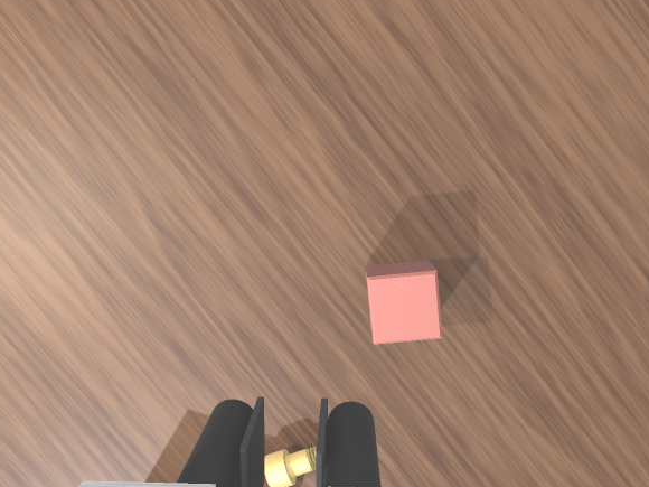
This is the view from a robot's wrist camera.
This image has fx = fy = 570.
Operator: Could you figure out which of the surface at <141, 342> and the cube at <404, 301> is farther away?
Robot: surface at <141, 342>
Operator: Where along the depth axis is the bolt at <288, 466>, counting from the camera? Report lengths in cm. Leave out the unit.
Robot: 25.1
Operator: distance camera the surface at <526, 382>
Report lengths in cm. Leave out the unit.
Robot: 25.4
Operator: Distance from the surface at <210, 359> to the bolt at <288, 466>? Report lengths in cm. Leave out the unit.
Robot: 5.8
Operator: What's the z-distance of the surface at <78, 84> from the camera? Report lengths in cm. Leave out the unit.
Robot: 24.5
